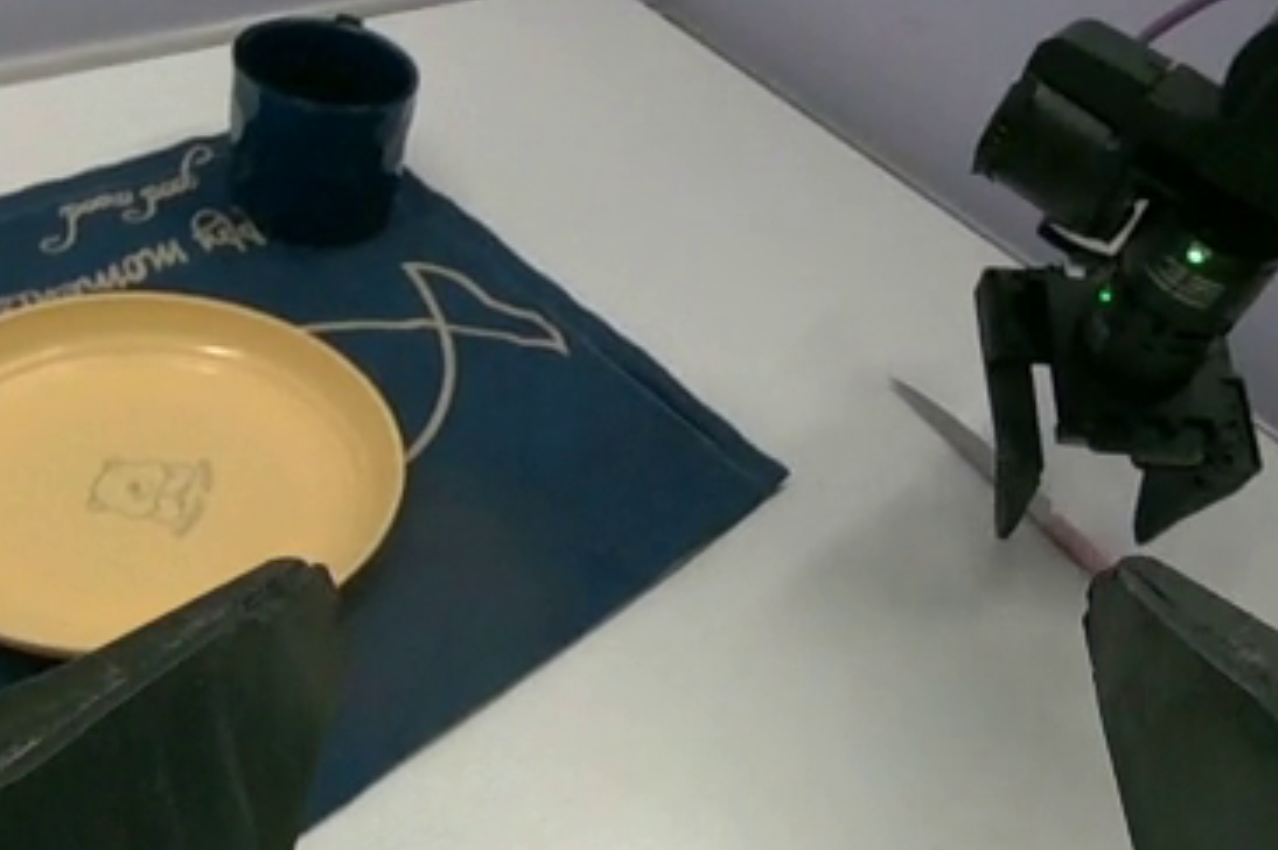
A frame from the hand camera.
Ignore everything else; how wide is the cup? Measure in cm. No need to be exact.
8 cm
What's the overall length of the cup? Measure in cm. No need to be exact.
12 cm
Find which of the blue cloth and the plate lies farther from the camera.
the blue cloth
